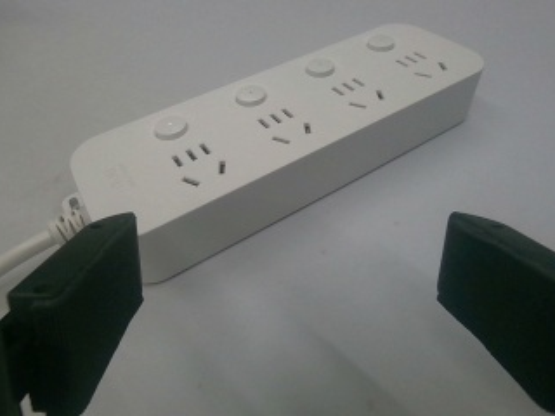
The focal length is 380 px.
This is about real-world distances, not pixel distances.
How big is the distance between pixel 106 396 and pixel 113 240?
2.96 inches

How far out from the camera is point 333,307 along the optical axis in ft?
0.472

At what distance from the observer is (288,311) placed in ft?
0.468

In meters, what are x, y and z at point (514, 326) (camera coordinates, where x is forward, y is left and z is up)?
(0.078, -0.047, -0.024)

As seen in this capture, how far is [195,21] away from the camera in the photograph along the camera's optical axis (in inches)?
12.57

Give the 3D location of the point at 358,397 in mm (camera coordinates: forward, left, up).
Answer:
(123, -26, -61)

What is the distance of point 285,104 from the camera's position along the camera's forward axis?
17.8 cm

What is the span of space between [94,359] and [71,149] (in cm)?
17.4

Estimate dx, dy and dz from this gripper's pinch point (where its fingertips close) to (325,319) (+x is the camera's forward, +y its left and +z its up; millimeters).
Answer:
(28, -18, -35)

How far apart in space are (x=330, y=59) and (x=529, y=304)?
164 millimetres

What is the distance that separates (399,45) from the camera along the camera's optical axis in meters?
0.213

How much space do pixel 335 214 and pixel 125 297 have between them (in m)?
0.112

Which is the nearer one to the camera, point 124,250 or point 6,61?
point 124,250

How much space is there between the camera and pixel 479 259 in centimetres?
8.5

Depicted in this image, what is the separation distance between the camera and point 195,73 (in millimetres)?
261

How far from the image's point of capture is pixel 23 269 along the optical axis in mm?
155

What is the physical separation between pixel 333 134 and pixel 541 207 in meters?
0.099

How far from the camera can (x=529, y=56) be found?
266 millimetres

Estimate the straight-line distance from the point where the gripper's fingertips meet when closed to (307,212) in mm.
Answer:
64

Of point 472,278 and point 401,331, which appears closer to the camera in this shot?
point 472,278

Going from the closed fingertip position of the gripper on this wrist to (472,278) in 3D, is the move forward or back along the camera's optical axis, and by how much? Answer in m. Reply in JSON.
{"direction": "back", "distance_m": 0.026}

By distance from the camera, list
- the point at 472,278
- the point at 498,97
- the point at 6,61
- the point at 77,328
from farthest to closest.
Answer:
the point at 6,61 → the point at 498,97 → the point at 472,278 → the point at 77,328

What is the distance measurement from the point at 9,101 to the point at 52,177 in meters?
0.100

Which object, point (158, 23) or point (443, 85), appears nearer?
point (443, 85)

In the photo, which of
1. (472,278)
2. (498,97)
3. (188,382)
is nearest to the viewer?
(472,278)

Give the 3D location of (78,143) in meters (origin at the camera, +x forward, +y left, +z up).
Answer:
(0.213, 0.117, 0.038)

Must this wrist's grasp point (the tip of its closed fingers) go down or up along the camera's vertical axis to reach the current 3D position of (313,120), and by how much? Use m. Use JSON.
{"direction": "up", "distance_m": 0.045}
